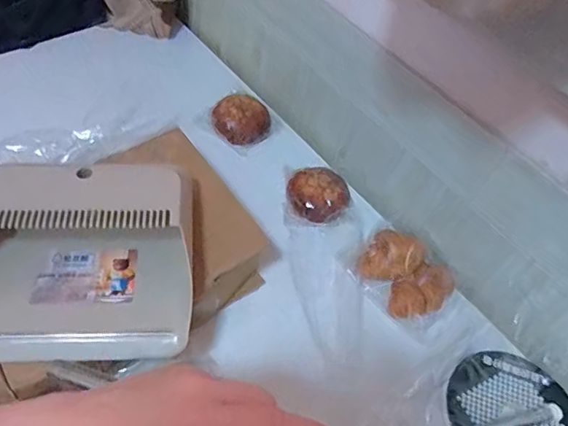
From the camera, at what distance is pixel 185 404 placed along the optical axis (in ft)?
0.823

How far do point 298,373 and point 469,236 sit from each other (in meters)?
0.317

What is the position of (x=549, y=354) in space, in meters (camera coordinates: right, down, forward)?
(0.361, 0.193, 0.700)

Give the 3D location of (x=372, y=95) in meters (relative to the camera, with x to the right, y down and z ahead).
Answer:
(0.138, -0.182, 0.779)

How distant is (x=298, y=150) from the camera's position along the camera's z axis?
2.973 ft

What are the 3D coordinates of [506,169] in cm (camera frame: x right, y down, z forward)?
(28.1, -5.5, 64.7)

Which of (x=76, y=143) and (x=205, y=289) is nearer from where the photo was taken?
(x=205, y=289)

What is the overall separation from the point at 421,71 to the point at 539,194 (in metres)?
0.220

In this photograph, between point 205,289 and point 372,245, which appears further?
point 372,245

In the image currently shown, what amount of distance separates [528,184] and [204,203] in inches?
16.36

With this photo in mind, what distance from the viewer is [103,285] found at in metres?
0.581

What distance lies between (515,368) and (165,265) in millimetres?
501

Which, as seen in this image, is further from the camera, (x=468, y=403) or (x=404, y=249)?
(x=404, y=249)

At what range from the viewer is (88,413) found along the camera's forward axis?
26.2cm

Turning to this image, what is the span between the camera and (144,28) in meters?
1.056

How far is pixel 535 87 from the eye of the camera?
55.5 centimetres

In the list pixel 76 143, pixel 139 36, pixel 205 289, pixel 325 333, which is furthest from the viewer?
pixel 139 36

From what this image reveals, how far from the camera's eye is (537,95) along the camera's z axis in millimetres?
562

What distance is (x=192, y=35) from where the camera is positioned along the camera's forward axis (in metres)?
1.059

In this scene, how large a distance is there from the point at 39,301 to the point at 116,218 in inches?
5.34

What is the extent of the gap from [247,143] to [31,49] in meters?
0.489

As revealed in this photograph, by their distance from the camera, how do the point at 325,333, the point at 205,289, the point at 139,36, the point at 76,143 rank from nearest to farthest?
the point at 205,289 → the point at 325,333 → the point at 76,143 → the point at 139,36

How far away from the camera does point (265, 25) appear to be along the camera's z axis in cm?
92.0
